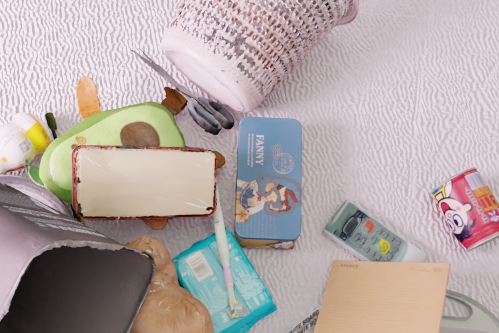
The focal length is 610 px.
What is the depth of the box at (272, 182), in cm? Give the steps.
Opposite edges: (272, 117), (267, 248)
Real size across the view: about 17.4 cm
Size in pixels = sqrt((272 - 267)^2 + (248 - 117)^2) = 131 px
Distance from the camera = focal length * real size / size in pixels = 610 * 17.4 / 131 = 81.0 cm
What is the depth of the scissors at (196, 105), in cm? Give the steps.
Opposite edges: (131, 51), (233, 127)
Real size across the view: about 17.6 cm
Size in pixels = sqrt((233 - 131)^2 + (127 - 51)^2) = 127 px
Distance from the camera = focal length * real size / size in pixels = 610 * 17.6 / 127 = 84.5 cm
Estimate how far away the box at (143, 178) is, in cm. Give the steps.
Opposite edges: (71, 182), (216, 182)
Real size across the view: about 17.2 cm
Size in pixels = 216 - 71 = 145 px
Distance from the camera = focal length * real size / size in pixels = 610 * 17.2 / 145 = 72.4 cm
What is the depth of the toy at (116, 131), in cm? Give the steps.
Opposite edges: (28, 173), (183, 95)
Real size across the view: about 22.6 cm
Size in pixels = sqrt((183 - 28)^2 + (173 - 95)^2) = 174 px
Distance from the camera = focal length * real size / size in pixels = 610 * 22.6 / 174 = 79.2 cm
